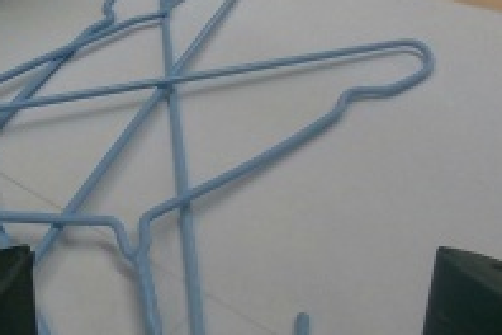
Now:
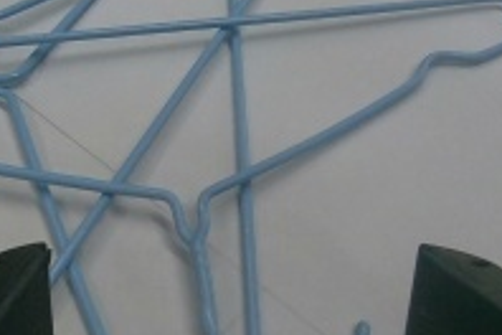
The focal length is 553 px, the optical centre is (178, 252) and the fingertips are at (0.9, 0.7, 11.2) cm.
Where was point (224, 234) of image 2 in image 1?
[167, 253]
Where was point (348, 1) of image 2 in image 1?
[272, 57]
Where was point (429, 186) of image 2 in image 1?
[358, 197]
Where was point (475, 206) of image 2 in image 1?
[402, 210]
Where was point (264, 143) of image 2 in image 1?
[202, 173]
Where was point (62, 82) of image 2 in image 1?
[17, 145]
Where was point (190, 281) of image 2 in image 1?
[137, 295]
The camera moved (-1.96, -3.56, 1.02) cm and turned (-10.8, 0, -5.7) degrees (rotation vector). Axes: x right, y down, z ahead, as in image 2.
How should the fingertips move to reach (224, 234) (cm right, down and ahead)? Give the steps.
Same point in image 1: (167, 253)
Lens distortion: small
With the camera's turn undone = (167, 253) rotated by (10.8, 0, 5.7) degrees = (172, 147)
Parallax in y = 147 - 234 = -87 px
Pixels from centre = 147 - 252 = -105 px
Depth = (focal length * move down - pixels from centre * move ahead) / parallax = (553 * (-3.56) - (-105) * 1.02) / (-87) = (-1968.68 - (-107.1)) / (-87) = -1861.58 / (-87) = 21.4 cm
Right of the camera = (x - centre x) * depth / focal length = (224 - 178) * 21.4 / 553 = 1.8 cm
Down from the camera = (y - centre y) * depth / focal length = (234 - 252) * 21.4 / 553 = -0.7 cm
From the fingertips = (right, down, depth) - fingertips = (1.8, -0.7, 21.4) - (0.9, 0.7, 11.2) = (0.9, -1.4, 10.2) cm
Would closing now pinch that exact spot? no
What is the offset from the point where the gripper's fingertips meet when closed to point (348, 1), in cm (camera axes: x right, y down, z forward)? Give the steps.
Same point in image 1: (272, 57)
Lens distortion: small
With the camera's turn undone = (272, 57) rotated by (10.8, 0, 5.7) degrees = (307, -58)
Parallax in y = -58 - 1 = -59 px
Pixels from centre = -58 - 252 = -310 px
Depth = (focal length * move down - pixels from centre * move ahead) / parallax = (553 * (-3.56) - (-310) * 1.02) / (-59) = (-1968.68 - (-316.2)) / (-59) = -1652.48 / (-59) = 28.0 cm
Right of the camera = (x - centre x) * depth / focal length = (348 - 178) * 28.0 / 553 = 8.6 cm
Down from the camera = (y - centre y) * depth / focal length = (1 - 252) * 28.0 / 553 = -12.7 cm
From the fingertips = (right, down, depth) - fingertips = (8.6, -12.7, 28.0) - (0.9, 0.7, 11.2) = (7.7, -13.4, 16.8) cm
Would closing now pinch that exact spot? no
